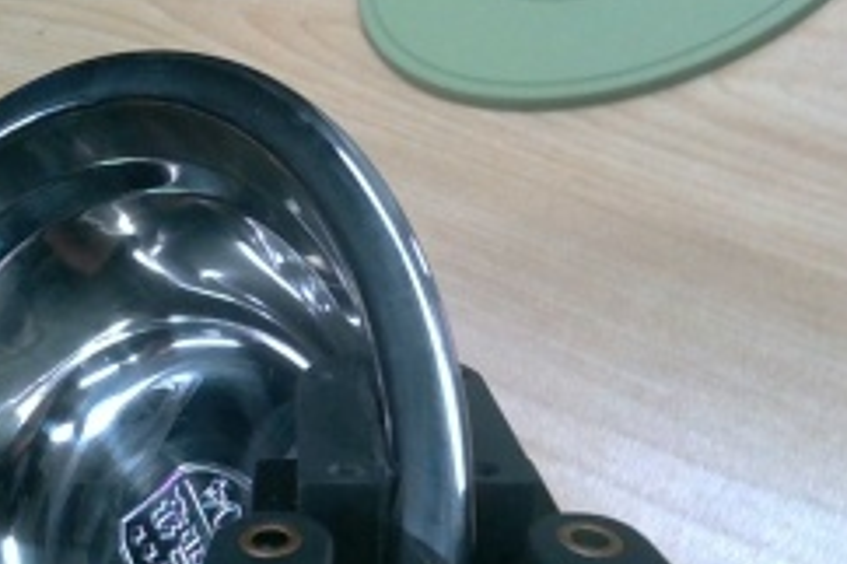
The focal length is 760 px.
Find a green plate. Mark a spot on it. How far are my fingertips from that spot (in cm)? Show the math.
Where the fingertips would meet: at (377, 418), depth ≈ 11.2 cm
Green plate: at (512, 29), depth ≈ 23.2 cm
Forward = object depth − fingertip depth = 23.2 − 11.2 = 12.0 cm
Right of the fingertips ≈ 5.1 cm
Down from the fingertips ≈ -11.2 cm
Distance = √(forward² + right² + down²) = √(12.0² + 5.1² + (-11.2)²) = 17.2 cm
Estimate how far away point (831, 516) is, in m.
0.145
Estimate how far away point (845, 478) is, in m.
0.147
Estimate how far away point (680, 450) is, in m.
0.161
